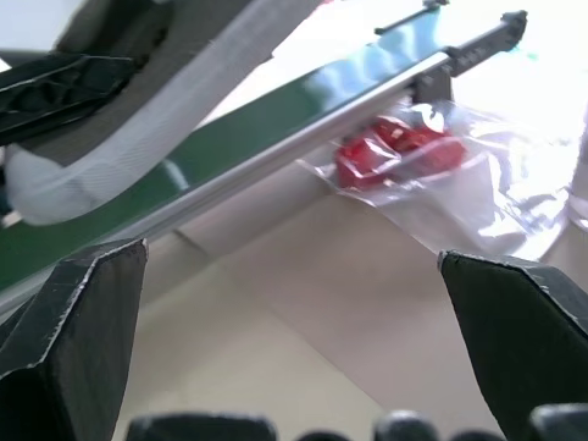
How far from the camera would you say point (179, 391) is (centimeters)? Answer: 30.0
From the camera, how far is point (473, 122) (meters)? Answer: 0.421
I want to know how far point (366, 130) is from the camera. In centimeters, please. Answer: 41.5
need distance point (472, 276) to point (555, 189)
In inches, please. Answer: 12.4
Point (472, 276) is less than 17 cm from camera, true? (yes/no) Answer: Yes.
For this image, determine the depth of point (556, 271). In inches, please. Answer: 3.1
